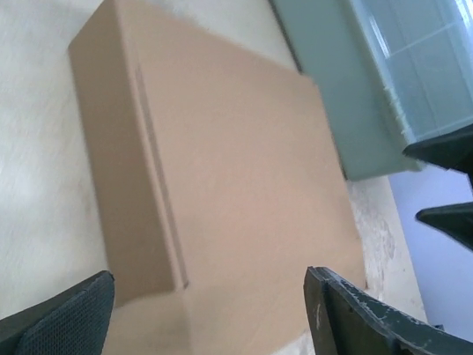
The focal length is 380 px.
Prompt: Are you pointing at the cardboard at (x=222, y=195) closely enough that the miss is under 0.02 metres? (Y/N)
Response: N

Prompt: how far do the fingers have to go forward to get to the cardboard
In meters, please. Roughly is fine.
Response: It's 0.09 metres.

